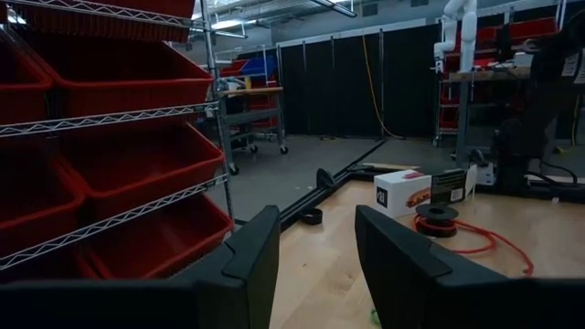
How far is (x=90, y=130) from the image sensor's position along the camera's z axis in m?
0.904

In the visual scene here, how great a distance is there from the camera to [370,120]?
4493 millimetres

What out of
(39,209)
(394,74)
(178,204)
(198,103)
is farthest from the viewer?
(394,74)

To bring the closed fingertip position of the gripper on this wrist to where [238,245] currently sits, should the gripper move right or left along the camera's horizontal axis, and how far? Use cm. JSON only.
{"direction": "left", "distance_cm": 2.4}

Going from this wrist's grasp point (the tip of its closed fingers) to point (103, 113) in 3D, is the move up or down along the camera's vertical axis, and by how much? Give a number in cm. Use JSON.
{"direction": "up", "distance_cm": 18.5}

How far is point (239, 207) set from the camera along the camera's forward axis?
2504 millimetres

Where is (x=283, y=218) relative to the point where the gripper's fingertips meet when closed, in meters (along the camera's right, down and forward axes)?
(-0.031, 0.080, 0.460)

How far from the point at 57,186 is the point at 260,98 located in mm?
3413

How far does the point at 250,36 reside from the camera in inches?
210.38

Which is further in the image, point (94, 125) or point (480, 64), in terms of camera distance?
point (480, 64)

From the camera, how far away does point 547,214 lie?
536mm

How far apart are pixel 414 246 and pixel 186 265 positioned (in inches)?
49.89

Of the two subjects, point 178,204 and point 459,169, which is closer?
point 459,169

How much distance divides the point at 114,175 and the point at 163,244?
13.29 inches

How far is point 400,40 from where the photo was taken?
13.384 ft

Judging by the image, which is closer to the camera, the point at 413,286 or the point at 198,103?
the point at 413,286

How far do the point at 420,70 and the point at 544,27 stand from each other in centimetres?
135.8

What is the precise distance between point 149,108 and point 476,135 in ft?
11.168

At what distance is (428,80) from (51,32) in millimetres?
4085

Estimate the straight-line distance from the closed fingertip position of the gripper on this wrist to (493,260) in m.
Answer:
0.423

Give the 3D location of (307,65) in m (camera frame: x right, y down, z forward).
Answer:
(0.211, -1.643, 4.776)

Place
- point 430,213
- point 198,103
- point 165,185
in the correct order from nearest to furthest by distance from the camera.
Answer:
point 430,213, point 165,185, point 198,103

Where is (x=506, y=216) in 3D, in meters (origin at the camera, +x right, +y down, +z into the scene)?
(0.391, 0.090, 0.540)

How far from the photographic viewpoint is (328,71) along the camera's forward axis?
4639 millimetres

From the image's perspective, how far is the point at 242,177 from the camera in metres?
3.335

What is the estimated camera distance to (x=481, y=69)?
7.567 feet

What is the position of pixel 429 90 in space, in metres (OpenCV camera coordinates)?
(1.836, -1.051, 4.017)
